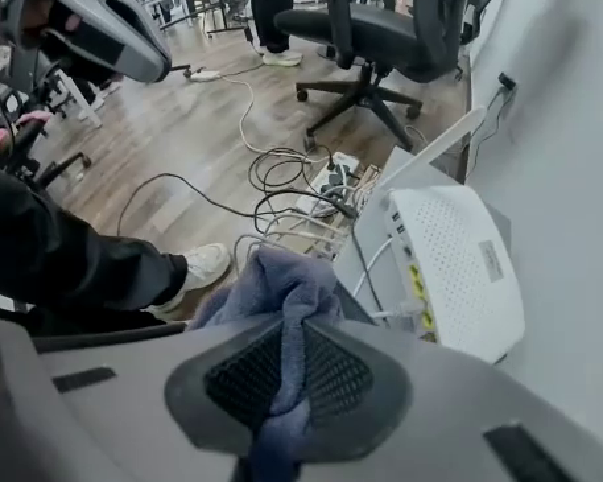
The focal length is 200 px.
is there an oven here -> no
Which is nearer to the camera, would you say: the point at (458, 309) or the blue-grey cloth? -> the blue-grey cloth
